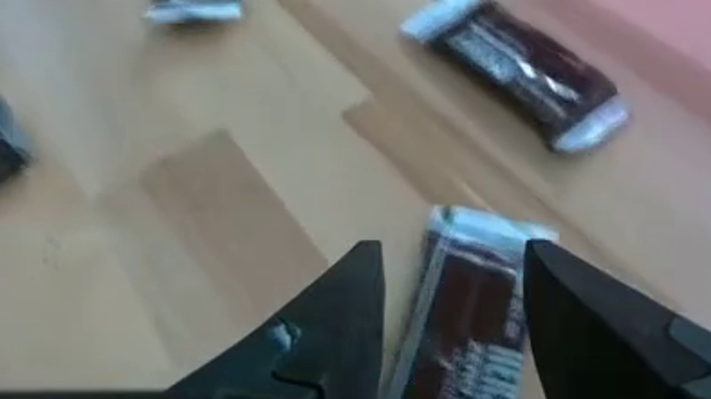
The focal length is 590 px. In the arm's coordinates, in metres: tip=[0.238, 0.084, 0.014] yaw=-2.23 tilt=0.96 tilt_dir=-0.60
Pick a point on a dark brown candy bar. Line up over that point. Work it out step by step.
Dark brown candy bar: pixel (453, 392)
Spot straight below the gripper: (467, 325)
Gap right in the image ≈ -0.003 m
Gap up in the image ≈ -0.015 m
Image right, in the arm's axes = (cos(yaw), sin(yaw)) = (cos(-2.23), sin(-2.23)) = (-0.612, -0.790)
Image up, in the arm's axes = (-sin(yaw), cos(yaw)) = (0.790, -0.612)
Move = gap right × image right + gap up × image up = -0.003 × (-0.612, -0.790) + (-0.015) × (0.790, -0.612) = (-0.010, 0.012) m
Goal = tip + move = (0.238, 0.084) + (-0.010, 0.012) = (0.228, 0.096) m
Length of the move = √((-0.010)² + 0.012²) = 0.016 m
Lined up before the move (within 0.02 m)? 0.016 < 0.02, so yes
